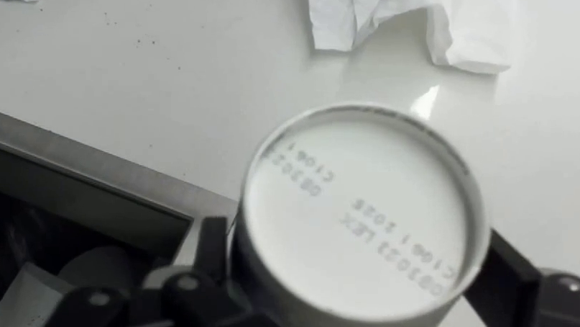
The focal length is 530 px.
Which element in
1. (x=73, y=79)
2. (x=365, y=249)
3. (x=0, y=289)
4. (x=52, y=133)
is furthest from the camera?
(x=0, y=289)

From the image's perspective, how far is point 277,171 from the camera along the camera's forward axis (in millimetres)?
129

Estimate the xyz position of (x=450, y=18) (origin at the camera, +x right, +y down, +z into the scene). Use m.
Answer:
(0.086, -0.078, 0.300)

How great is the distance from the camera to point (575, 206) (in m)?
0.27

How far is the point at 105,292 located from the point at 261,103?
18.6cm

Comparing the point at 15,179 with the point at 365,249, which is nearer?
the point at 365,249

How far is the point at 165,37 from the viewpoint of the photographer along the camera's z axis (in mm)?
303

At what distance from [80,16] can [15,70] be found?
5.1 centimetres

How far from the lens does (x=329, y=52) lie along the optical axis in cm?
30.5

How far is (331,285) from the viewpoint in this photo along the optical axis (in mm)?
115

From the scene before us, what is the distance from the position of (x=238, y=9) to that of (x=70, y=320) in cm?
25.0

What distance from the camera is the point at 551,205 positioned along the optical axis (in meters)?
0.27

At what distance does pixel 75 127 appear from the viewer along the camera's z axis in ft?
0.88

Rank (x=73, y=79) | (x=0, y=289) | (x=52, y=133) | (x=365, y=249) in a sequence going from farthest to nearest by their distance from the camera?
(x=0, y=289)
(x=73, y=79)
(x=52, y=133)
(x=365, y=249)

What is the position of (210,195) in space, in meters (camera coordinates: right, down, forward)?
(-0.038, 0.015, 0.250)

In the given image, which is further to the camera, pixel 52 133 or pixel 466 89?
pixel 466 89

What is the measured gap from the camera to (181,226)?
0.25 meters

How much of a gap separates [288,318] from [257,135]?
18.3cm

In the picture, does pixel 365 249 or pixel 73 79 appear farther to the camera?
pixel 73 79

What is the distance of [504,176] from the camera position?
0.901 ft

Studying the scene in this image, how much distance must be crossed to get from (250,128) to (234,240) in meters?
0.15

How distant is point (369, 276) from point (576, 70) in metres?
0.25

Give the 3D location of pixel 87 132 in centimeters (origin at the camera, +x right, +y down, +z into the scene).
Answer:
(-10.6, -1.6, 26.8)
